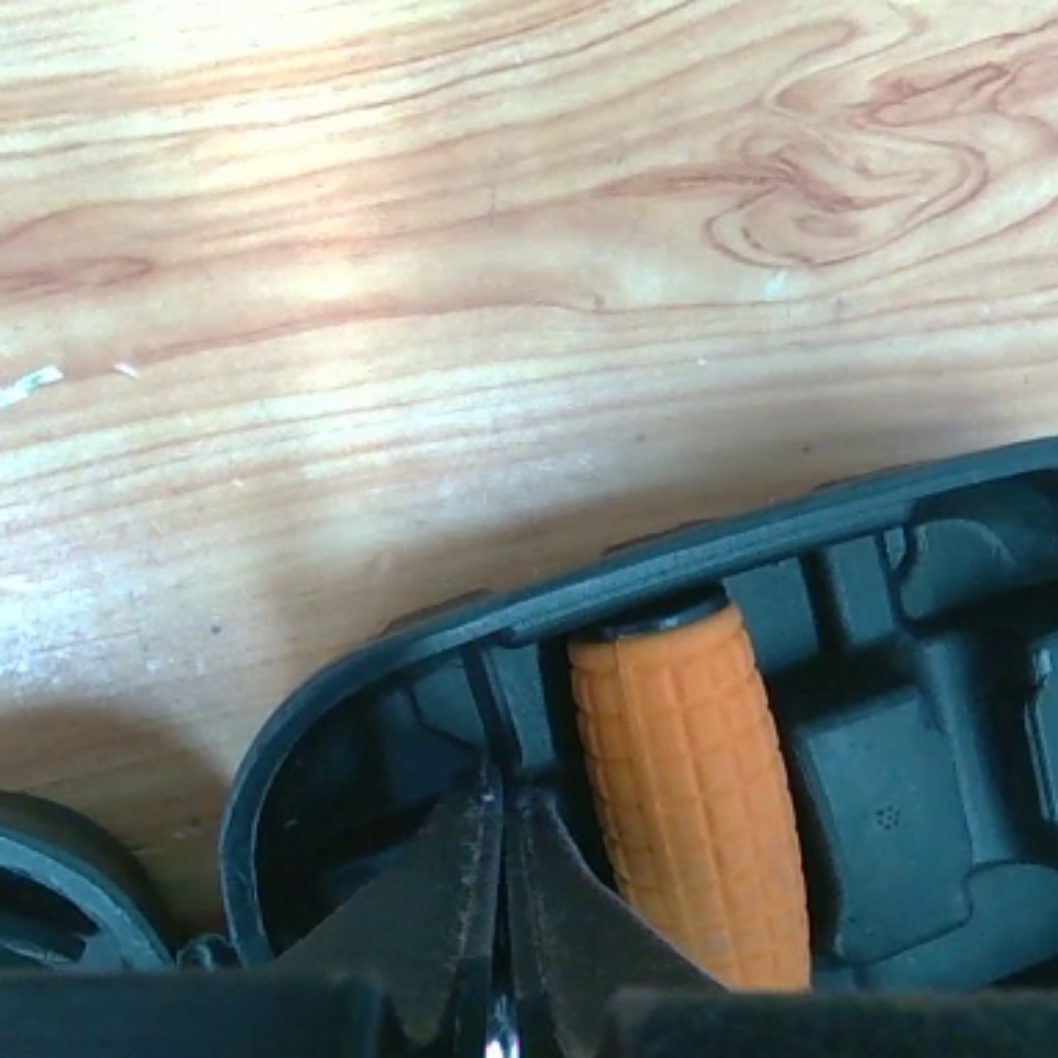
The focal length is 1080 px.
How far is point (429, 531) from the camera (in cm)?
15.8
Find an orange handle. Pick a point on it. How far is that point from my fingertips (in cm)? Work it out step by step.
Where the fingertips would meet: pixel (500, 807), depth ≈ 14.9 cm
Orange handle: pixel (689, 774), depth ≈ 13.9 cm
Ahead = object depth - fingertip depth = 13.9 - 14.9 = -1.0 cm
Right of the fingertips ≈ 2.4 cm
Down from the fingertips ≈ -0.5 cm
Straight-line distance = √(ahead² + right² + down²) = √((-1.0)² + 2.4² + (-0.5)²) = 2.6 cm
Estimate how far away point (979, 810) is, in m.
0.161
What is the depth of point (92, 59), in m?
0.138
